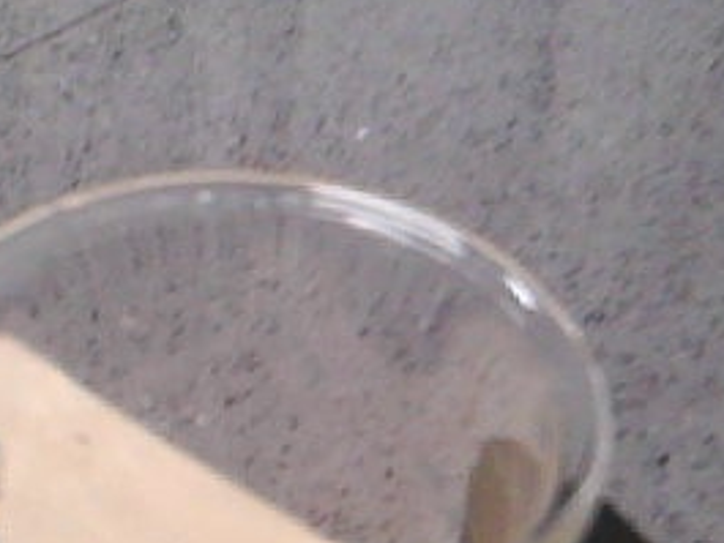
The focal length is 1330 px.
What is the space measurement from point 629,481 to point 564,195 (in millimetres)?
90

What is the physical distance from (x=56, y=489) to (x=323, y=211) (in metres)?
0.036

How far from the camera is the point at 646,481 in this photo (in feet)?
0.817

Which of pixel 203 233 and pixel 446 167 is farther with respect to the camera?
pixel 446 167

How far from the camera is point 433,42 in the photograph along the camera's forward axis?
1.219 ft

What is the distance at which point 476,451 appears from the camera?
0.106 meters

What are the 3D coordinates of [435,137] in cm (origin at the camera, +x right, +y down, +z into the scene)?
(1.8, -3.3, 33.3)

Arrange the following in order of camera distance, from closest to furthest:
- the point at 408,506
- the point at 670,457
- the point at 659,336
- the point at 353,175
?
the point at 408,506 < the point at 670,457 < the point at 659,336 < the point at 353,175

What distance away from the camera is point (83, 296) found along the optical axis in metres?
0.105

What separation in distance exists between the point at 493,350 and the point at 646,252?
0.210 meters

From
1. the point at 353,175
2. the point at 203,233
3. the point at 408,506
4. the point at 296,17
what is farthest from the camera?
the point at 296,17

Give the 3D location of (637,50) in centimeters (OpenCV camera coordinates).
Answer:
(7.6, -6.2, 37.8)

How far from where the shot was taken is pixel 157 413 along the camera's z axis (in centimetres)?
12.0

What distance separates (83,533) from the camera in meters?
0.123

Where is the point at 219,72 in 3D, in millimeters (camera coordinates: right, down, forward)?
(-37, -52, 348)

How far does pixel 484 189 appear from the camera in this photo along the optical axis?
31.7cm

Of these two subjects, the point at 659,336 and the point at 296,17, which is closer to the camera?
the point at 659,336

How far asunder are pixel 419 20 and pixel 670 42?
0.230 ft

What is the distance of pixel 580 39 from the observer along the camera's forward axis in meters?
0.379

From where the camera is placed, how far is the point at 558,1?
0.398 metres

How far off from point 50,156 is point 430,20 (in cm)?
12.6

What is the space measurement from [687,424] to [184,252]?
178 millimetres
